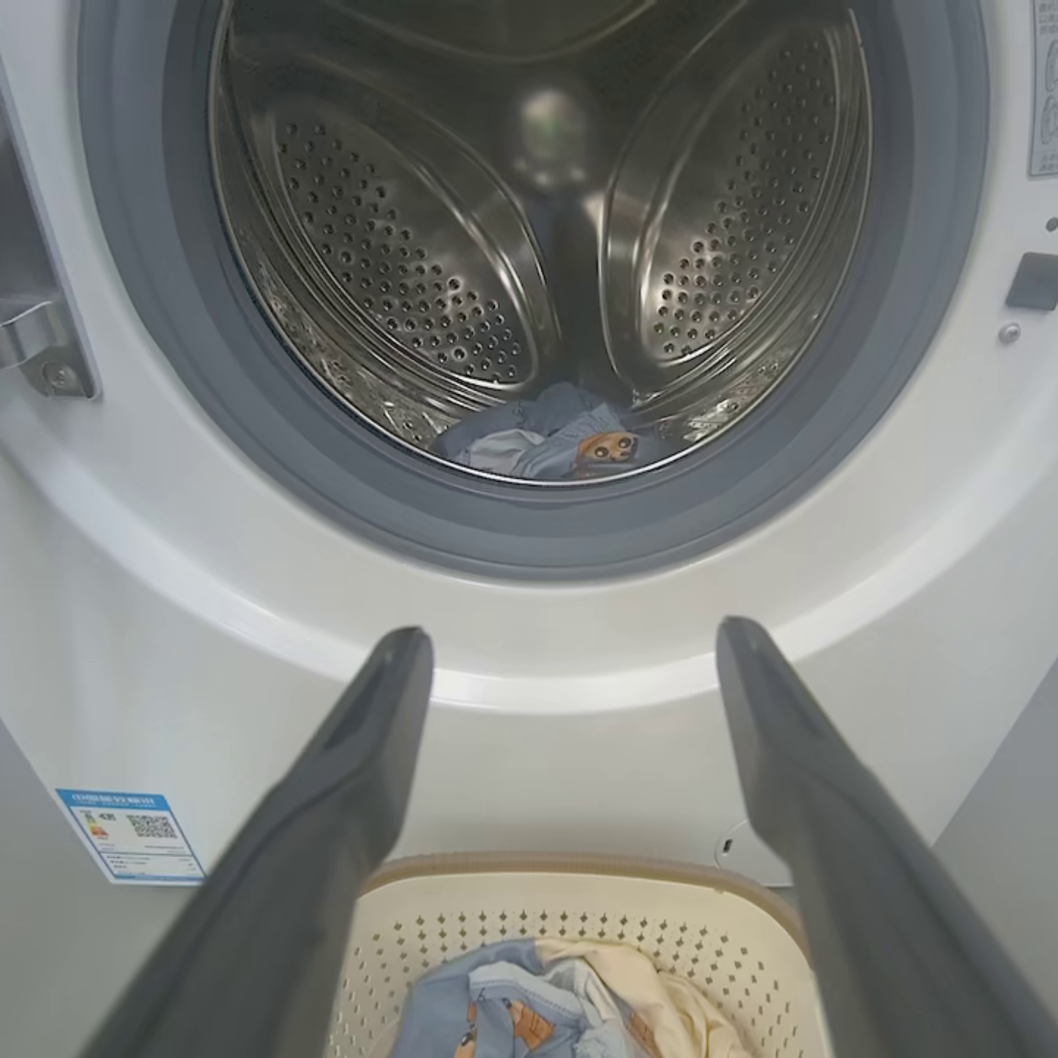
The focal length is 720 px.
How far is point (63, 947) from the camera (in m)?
0.47
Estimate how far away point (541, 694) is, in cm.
39.1
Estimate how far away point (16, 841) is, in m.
0.49
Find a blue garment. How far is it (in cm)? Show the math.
Position in the image: (473, 994)
Opposite edges: (409, 998), (614, 998)
Span in the image = 614 - 409 = 205 px
Physical span ≈ 12.1 cm
Depth = focal length × physical span / span in the image = 720 × 12.1 / 205 = 42.5 cm
